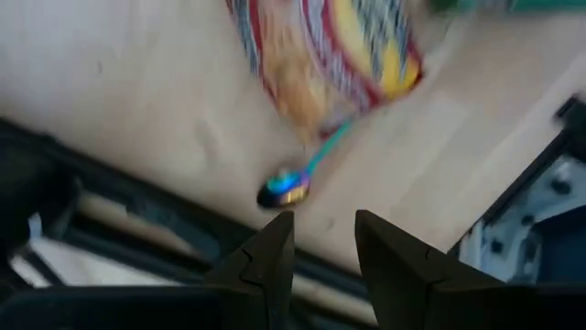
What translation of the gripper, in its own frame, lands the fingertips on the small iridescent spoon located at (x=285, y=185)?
Left 1.9 centimetres, down 4.5 centimetres, forward 13.7 centimetres
